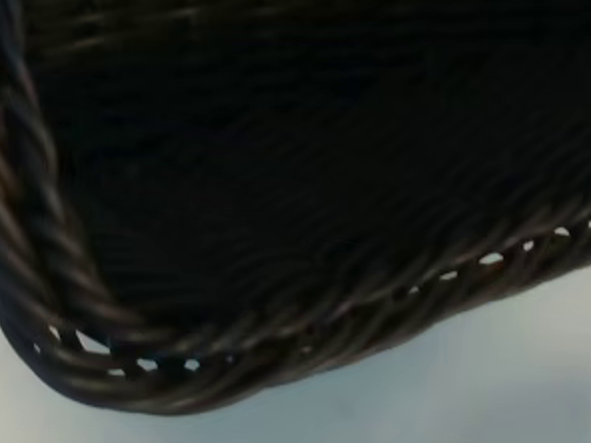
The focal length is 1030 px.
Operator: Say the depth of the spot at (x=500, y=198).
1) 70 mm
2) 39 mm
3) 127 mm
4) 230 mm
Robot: 3)
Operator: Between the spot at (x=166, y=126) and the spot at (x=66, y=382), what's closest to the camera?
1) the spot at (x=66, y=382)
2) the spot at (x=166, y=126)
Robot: 1)
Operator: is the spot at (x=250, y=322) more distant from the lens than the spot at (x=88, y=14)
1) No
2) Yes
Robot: 1)
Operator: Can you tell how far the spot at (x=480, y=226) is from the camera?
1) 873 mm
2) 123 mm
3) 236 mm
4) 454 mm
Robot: 2)
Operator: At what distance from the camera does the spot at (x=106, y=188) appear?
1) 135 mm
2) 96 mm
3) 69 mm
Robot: 1)
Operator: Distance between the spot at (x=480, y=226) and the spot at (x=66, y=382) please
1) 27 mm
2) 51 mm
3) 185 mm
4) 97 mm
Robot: 2)
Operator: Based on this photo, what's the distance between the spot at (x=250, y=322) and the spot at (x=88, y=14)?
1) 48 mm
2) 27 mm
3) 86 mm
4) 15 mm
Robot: 1)
